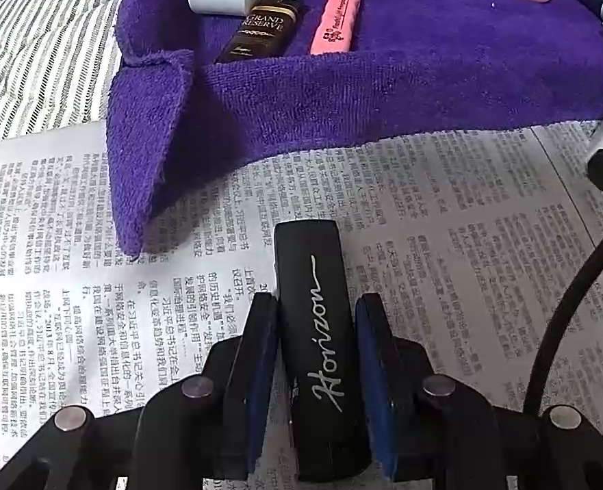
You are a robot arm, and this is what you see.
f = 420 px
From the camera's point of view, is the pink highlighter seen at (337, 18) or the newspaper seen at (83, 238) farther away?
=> the pink highlighter
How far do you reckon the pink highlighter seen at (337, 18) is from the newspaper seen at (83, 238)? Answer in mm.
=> 142 millimeters
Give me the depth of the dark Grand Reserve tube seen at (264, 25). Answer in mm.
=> 170 millimeters
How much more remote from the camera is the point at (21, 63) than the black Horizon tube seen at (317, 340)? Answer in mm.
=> 74 millimeters
